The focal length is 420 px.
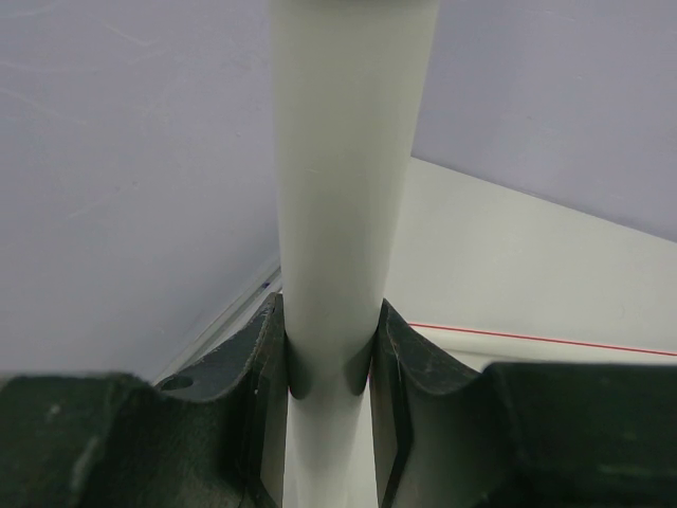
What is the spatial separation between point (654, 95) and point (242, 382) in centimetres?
58.6

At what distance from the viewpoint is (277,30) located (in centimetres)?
6.4

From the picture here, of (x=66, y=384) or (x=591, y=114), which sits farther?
(x=591, y=114)

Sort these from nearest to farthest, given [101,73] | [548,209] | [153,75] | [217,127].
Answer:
[101,73] < [153,75] < [217,127] < [548,209]

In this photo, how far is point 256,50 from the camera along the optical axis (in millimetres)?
379

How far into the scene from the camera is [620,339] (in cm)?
43.2

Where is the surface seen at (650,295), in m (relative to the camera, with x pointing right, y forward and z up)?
(0.362, 0.479, -0.046)

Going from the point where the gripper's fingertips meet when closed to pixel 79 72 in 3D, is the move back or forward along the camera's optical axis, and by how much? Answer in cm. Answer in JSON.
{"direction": "forward", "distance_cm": 10.4}

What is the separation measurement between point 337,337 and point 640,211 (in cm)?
60.8

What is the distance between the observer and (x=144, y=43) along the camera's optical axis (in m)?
0.282

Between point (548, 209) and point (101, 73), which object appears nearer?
point (101, 73)

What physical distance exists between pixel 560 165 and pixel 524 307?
0.237 m

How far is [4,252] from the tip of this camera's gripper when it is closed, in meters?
0.232

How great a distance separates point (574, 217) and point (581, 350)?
23.7 cm

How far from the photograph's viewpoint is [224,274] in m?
0.473

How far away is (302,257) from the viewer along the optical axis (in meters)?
0.092

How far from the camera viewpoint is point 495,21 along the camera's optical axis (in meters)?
0.509

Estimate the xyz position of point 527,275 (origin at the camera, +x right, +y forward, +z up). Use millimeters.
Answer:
(225, 496, -23)

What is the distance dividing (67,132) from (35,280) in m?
0.103

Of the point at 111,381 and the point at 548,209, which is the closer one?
the point at 111,381

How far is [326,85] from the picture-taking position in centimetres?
6.5

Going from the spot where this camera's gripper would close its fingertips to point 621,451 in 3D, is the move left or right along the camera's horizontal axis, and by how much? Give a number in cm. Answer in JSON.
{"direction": "right", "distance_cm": 2.5}

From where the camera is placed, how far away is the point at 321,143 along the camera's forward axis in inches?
2.84

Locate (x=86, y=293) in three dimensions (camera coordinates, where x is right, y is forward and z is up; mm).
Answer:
(-197, 320, -29)

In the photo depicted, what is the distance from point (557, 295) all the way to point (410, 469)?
0.462m

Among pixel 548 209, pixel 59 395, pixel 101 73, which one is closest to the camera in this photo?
pixel 59 395

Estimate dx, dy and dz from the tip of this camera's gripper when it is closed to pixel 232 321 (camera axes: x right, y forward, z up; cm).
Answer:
(-12.2, 33.7, -5.8)
